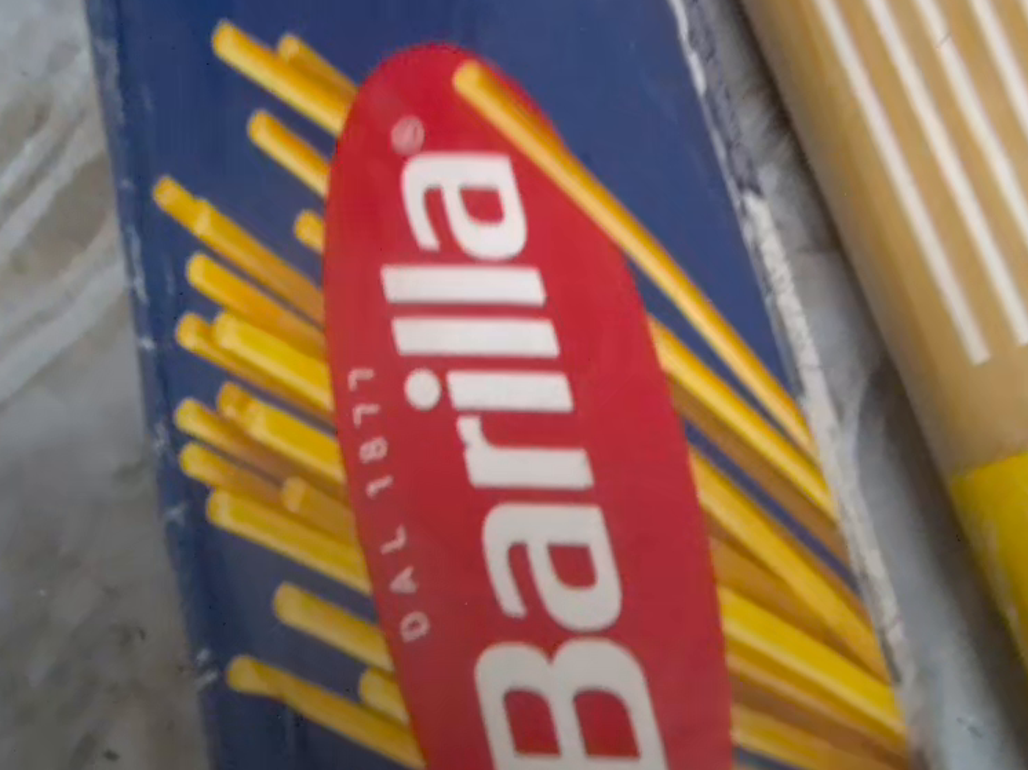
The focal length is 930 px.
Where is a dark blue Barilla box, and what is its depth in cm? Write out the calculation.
Position in the image: (505, 451)
Edges: (148, 402), (746, 246)
Size in pixels = √((746 − 148)² + (402 − 246)²) = 618 px
True size ≈ 6.6 cm
Depth = focal length × true size ÷ size in pixels = 930 × 6.6 ÷ 618 = 9.9 cm
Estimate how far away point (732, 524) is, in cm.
9.1
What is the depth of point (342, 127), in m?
0.10
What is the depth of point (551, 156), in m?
0.10
